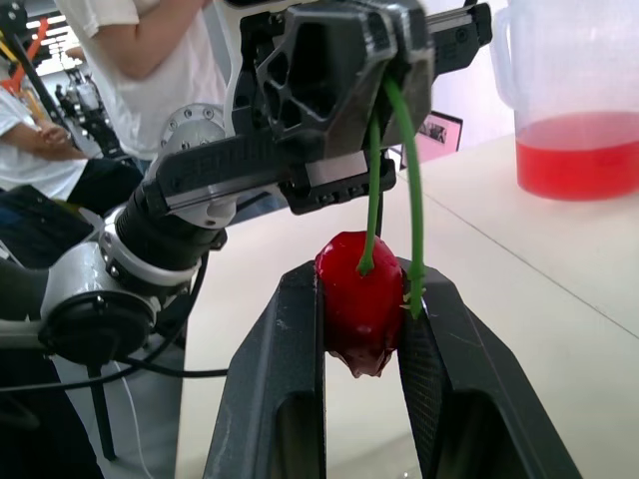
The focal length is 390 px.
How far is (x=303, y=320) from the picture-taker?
67 millimetres

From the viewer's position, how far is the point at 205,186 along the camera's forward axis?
112mm

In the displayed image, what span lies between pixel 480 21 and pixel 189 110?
0.16m

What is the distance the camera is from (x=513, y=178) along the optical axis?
608 millimetres

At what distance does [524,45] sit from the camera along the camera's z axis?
1.535ft

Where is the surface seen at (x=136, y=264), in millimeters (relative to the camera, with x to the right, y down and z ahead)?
(-108, 15, 230)

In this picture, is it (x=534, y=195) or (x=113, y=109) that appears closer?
(x=534, y=195)

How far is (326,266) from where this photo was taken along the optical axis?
80 millimetres

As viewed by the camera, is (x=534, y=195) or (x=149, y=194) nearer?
(x=149, y=194)

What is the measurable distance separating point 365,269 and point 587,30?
49.7 centimetres

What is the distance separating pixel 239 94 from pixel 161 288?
16.3cm

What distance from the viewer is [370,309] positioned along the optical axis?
0.07 metres

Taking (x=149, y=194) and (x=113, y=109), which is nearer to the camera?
(x=149, y=194)

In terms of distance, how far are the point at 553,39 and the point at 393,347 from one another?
1.655 ft

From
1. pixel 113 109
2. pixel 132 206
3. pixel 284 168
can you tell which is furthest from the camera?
pixel 113 109

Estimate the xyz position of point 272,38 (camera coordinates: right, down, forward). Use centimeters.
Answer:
(-1.5, -6.3, 12.2)

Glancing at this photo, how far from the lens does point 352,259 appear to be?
0.08 metres

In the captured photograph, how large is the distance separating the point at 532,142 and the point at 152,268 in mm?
503

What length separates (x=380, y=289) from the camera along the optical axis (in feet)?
0.25

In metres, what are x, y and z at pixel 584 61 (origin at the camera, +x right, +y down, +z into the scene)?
(0.296, -0.200, 0.432)

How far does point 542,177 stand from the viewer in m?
0.52

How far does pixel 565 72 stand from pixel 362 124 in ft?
1.64

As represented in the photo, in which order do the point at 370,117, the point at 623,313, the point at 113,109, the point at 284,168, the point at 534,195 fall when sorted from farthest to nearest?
the point at 113,109 → the point at 534,195 → the point at 623,313 → the point at 284,168 → the point at 370,117
